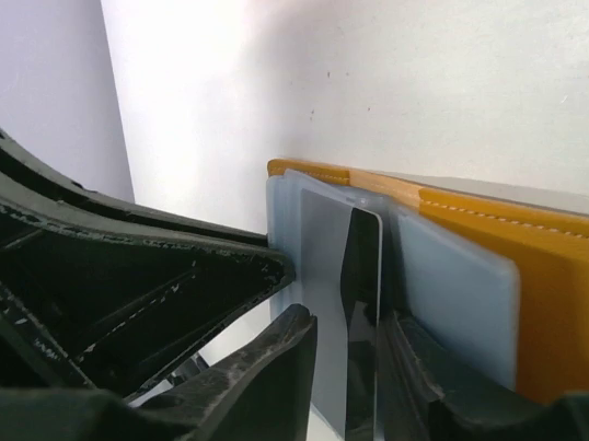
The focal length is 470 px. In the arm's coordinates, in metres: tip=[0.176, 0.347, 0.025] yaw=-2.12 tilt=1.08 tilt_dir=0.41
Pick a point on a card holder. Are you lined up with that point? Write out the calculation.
Card holder: at (581, 256)
Where the gripper would land, going straight down: (353, 316)
Offset right in the picture ≈ 0.065 m
Offset up in the picture ≈ 0.037 m
Picture right, in the arm's axes = (cos(yaw), sin(yaw)) = (cos(-2.12), sin(-2.12)) = (-0.522, -0.853)
Picture up, in the arm's axes = (-sin(yaw), cos(yaw)) = (0.853, -0.522)
Move = offset right * picture right + offset up * picture up = 0.065 * (-0.522, -0.853) + 0.037 * (0.853, -0.522) = (-0.002, -0.075) m
Goal = tip + move = (0.176, 0.347) + (-0.002, -0.075) = (0.174, 0.272) m
Distance to move = sqrt((-0.002)^2 + (-0.075)^2) = 0.075 m
Lined up (within 0.02 m)? 0.075 >= 0.02, so no
